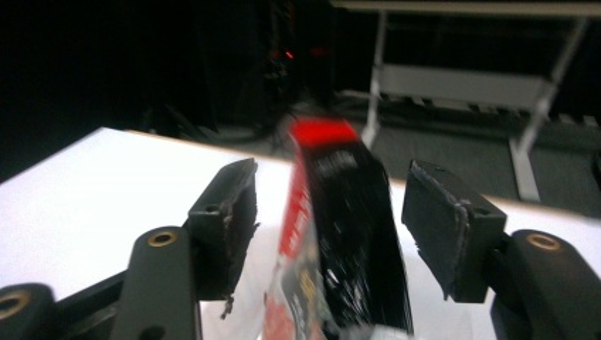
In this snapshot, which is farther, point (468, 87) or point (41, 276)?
point (468, 87)

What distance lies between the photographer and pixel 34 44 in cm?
106.5

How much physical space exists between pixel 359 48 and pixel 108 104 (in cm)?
152.1

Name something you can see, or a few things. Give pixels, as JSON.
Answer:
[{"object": "packet", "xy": [340, 213]}]

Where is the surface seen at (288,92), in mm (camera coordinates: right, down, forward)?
(-78, -521, 2089)

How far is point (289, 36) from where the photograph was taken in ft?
6.74

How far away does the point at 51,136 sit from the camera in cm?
117.5

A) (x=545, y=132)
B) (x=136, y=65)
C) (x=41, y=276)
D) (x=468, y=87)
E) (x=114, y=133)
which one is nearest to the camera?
(x=41, y=276)

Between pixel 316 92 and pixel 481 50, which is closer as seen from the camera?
pixel 481 50

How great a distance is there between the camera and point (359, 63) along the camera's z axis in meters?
2.12

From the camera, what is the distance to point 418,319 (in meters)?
0.27

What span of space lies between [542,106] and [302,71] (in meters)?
1.43

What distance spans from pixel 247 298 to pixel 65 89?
131.1 cm

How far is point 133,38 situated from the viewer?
131.7cm

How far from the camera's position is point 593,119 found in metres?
1.89

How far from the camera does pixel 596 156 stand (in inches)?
64.49

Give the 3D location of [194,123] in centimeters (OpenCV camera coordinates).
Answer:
(-55.8, -24.3, 163.7)

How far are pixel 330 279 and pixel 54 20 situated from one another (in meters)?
1.47
